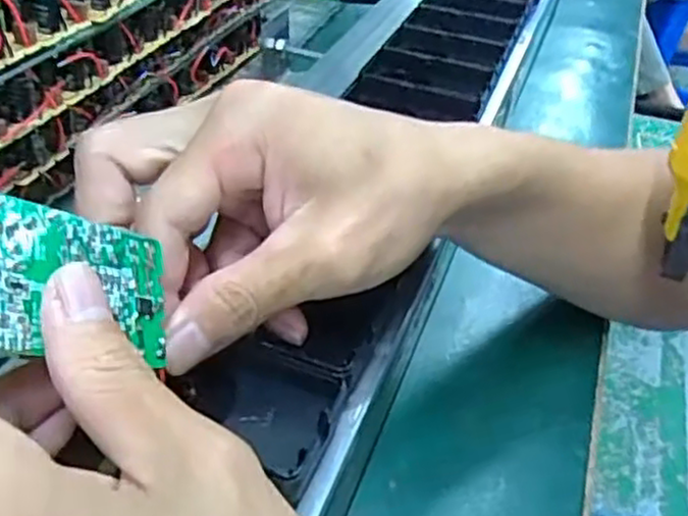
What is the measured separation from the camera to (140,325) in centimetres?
19.9

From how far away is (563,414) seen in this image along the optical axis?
334 mm

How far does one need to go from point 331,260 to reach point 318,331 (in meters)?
0.04

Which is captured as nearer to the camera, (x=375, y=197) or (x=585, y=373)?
(x=375, y=197)

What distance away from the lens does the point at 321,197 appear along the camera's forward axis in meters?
0.23

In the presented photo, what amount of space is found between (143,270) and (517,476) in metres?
0.18

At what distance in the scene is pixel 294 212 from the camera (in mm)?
233

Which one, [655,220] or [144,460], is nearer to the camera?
[144,460]

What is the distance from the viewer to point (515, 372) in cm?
36.3

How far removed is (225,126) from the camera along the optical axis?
22.1 centimetres

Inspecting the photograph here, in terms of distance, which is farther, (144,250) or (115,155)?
(115,155)

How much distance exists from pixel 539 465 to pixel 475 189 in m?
0.13

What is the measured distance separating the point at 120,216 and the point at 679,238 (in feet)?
0.71

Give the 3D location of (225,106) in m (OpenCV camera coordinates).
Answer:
(-0.036, -0.046, 0.223)

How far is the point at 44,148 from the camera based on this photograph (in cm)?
36.4

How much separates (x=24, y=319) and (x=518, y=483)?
21.4cm

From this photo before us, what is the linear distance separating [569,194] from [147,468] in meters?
0.21

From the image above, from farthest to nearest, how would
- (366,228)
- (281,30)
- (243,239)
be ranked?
(281,30) > (243,239) > (366,228)

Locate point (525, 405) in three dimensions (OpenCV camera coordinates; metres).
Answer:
(0.083, 0.067, 0.338)

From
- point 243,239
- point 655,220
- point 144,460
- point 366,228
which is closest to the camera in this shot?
point 144,460

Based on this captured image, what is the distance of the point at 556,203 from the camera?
297 millimetres

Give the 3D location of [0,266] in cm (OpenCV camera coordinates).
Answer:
(-7.7, 0.2, 16.7)

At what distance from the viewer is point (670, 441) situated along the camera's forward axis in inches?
51.05
